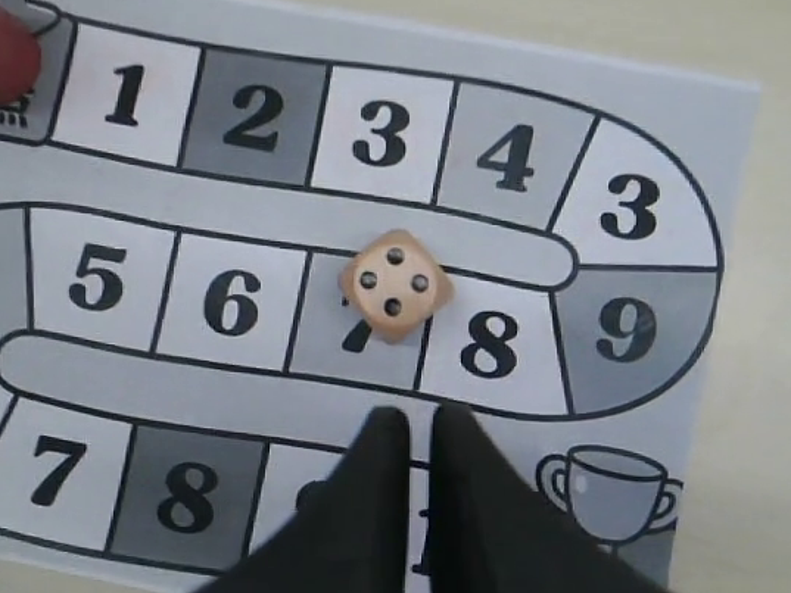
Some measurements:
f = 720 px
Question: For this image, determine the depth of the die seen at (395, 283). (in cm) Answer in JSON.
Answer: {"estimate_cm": 22.6}

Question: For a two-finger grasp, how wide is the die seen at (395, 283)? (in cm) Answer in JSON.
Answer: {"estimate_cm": 2.9}

